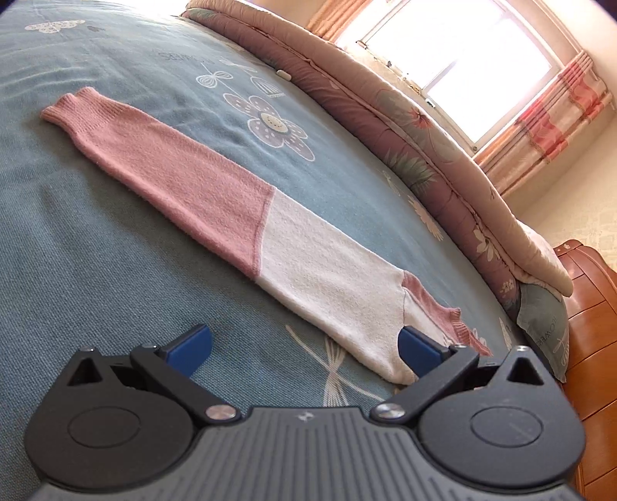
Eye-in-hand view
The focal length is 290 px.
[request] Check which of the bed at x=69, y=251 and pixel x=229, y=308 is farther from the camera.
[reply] pixel x=229, y=308
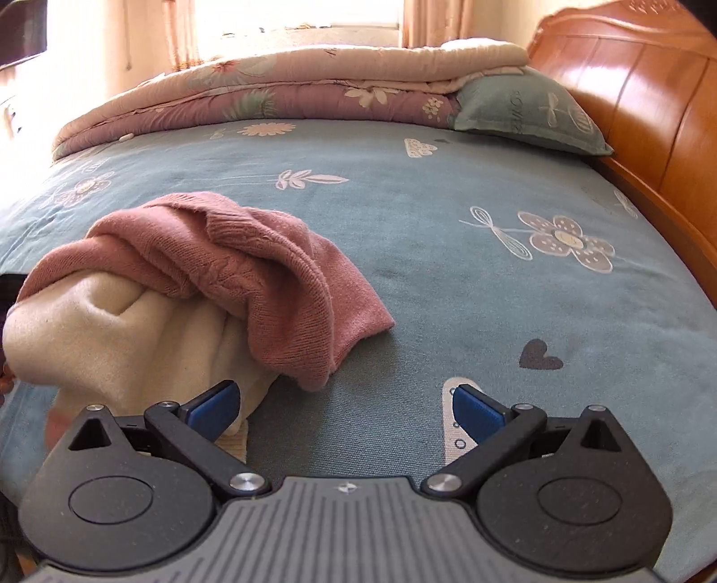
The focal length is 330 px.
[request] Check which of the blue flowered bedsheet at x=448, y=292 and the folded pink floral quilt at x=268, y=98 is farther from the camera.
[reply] folded pink floral quilt
